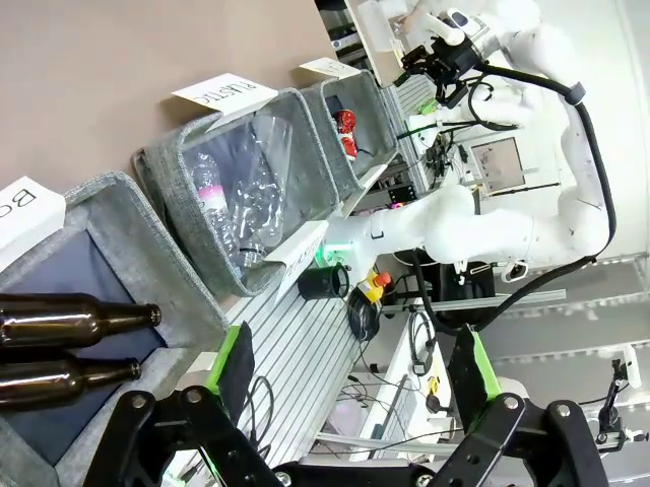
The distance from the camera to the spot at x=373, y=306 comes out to 124.4 centimetres.
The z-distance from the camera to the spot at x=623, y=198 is 287.8 centimetres.
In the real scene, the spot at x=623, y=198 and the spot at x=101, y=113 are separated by 414.0 centimetres, point to point.
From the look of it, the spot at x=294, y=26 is 80.6 centimetres from the camera.
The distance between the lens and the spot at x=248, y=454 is 7.6 centimetres.
